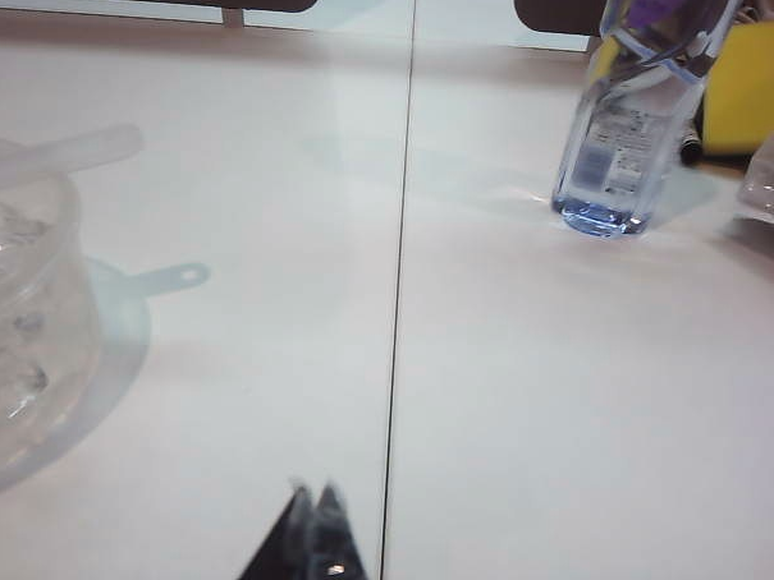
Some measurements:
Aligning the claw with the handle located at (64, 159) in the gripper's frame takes 0.208 m left and 0.062 m down.
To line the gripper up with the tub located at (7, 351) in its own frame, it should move 0.125 m left and 0.053 m down.
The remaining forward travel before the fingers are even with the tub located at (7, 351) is 0.100 m.
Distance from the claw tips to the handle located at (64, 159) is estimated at 0.382 m.
